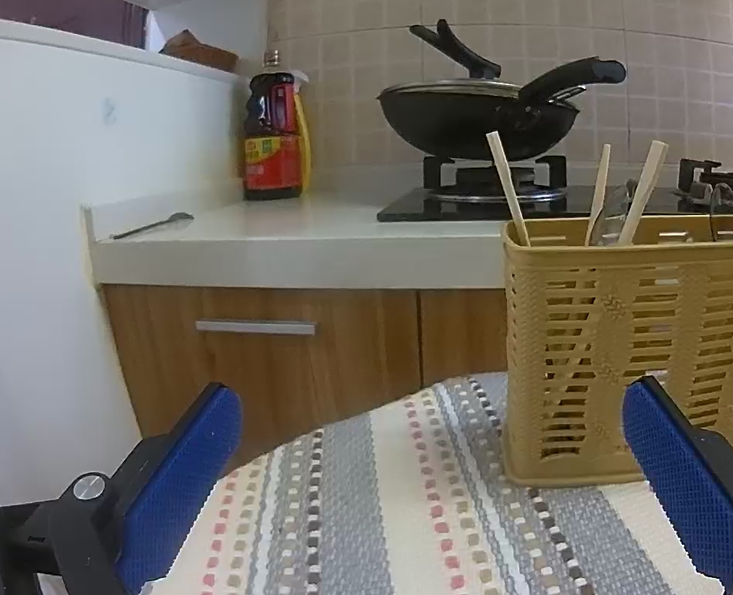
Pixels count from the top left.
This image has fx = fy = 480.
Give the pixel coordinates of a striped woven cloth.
(403, 554)
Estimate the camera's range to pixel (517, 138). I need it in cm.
Maybe 58.4 centimeters.
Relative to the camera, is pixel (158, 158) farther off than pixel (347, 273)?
Yes.
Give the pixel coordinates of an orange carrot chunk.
This photo doesn't show any orange carrot chunk.
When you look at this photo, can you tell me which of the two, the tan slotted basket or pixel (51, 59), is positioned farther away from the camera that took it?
That's pixel (51, 59).
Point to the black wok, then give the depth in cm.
(473, 121), 57.9 centimeters
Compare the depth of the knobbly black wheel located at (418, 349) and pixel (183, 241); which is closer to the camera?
I can't spot any knobbly black wheel.
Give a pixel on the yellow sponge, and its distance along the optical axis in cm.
I don't see any yellow sponge in this image.
